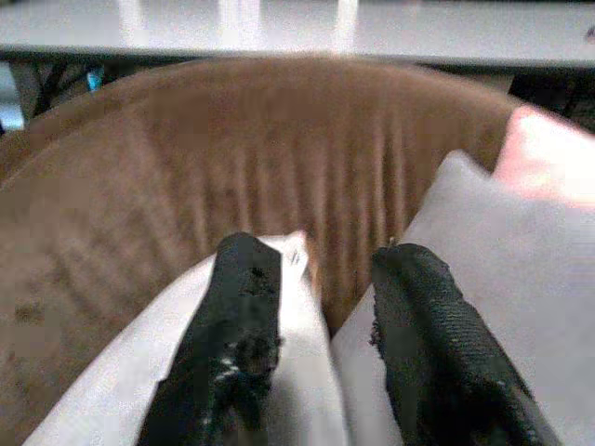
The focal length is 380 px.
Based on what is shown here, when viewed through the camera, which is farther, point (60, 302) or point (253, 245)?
point (60, 302)

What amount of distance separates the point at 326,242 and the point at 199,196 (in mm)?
161

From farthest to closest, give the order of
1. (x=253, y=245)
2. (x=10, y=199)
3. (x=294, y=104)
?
(x=294, y=104) → (x=10, y=199) → (x=253, y=245)

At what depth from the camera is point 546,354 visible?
0.174 meters

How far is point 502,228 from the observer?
22.9cm

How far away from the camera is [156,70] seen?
0.459 metres

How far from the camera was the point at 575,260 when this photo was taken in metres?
0.191

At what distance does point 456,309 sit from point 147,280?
418 millimetres

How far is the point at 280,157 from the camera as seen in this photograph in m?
0.447

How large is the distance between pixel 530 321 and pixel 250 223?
0.319 m

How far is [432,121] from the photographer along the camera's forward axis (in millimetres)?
448

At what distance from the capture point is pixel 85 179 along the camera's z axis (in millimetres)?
393

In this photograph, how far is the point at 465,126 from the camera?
435 mm

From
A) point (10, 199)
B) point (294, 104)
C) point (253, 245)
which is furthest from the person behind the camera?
point (294, 104)

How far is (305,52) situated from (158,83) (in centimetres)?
19.4

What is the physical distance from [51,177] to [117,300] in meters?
0.145

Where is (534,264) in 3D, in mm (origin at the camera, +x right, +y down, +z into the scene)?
(125, 24, 201)

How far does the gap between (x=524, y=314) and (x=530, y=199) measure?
9.2 cm

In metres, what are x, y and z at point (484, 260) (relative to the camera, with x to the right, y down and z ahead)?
(0.108, 0.024, 0.220)

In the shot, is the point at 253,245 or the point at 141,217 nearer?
the point at 253,245

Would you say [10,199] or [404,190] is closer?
[10,199]

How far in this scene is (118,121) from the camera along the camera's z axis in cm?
41.6

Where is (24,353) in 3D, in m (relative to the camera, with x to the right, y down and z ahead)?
(-0.255, 0.125, 0.351)
